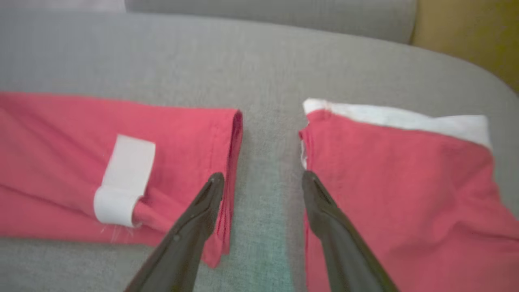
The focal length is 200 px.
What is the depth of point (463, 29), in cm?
28.4
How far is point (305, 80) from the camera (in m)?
0.206
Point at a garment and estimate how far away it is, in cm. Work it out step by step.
Position in the image: (63, 131)
Opposite edges: (110, 242), (122, 101)
Apparent size = √((122 − 110)² + (242 − 101)²) = 142 px
Actual size ≈ 11.0 cm
Distance from the camera = focal length × actual size / apparent size = 200 × 11.0 / 142 = 15.5 cm
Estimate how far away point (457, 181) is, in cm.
13.5
